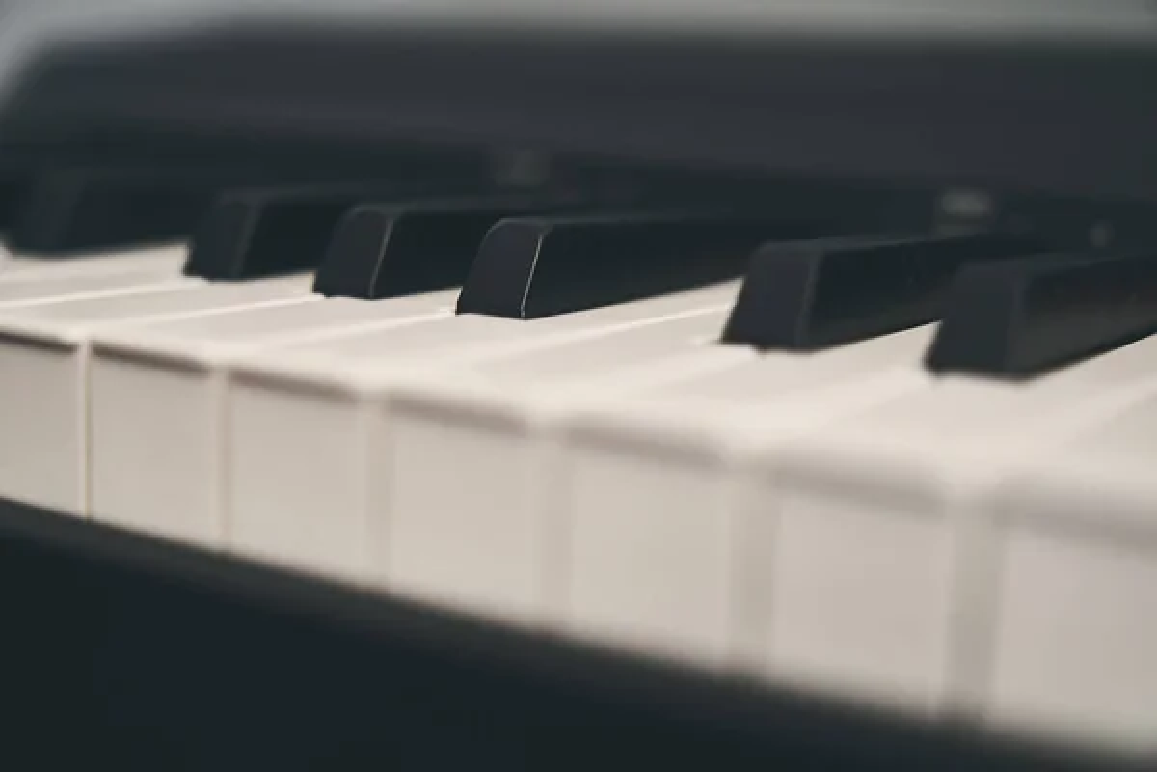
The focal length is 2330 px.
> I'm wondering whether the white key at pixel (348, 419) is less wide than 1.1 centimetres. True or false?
False.
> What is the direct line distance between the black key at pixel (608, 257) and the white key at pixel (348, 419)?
6.1 centimetres.
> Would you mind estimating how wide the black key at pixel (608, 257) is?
1.1 centimetres.
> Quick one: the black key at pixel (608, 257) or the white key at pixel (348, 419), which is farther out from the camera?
The black key.
